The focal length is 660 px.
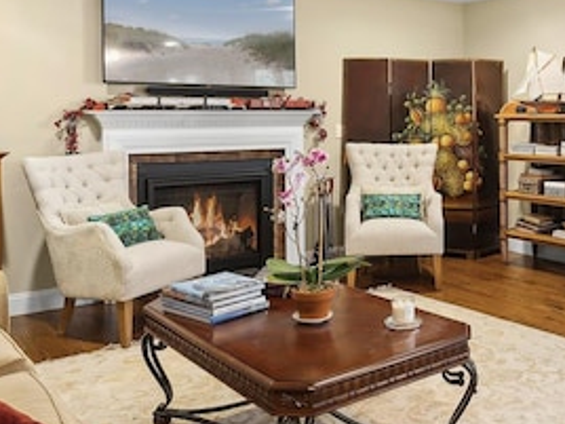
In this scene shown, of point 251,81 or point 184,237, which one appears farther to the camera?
point 251,81

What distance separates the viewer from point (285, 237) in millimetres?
5445

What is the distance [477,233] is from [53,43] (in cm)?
364

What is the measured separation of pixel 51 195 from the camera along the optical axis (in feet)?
14.3

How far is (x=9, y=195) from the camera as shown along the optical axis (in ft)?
15.6

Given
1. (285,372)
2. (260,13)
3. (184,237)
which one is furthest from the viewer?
(260,13)

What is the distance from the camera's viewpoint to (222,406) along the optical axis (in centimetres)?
301

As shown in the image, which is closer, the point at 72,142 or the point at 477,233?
the point at 72,142

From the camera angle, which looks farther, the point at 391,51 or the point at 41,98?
the point at 391,51

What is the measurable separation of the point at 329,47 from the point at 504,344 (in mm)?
3139

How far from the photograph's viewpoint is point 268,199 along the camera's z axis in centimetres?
549

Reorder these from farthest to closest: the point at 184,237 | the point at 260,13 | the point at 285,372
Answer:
the point at 260,13 > the point at 184,237 > the point at 285,372

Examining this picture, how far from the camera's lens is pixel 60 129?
4798mm

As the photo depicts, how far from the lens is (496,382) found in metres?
3.08

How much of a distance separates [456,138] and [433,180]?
45cm

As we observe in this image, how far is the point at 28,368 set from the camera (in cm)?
254

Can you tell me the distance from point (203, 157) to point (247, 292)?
2576 mm

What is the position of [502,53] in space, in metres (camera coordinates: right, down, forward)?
(2.06, -1.48, 5.87)

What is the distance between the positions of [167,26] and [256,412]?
3.00m

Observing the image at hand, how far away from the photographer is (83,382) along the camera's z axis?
3538 mm

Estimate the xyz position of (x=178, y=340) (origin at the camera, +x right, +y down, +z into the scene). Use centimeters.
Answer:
(-35, 45, 263)

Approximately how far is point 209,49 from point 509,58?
8.93ft

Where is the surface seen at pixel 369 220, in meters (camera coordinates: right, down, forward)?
(0.67, 0.06, 5.07)
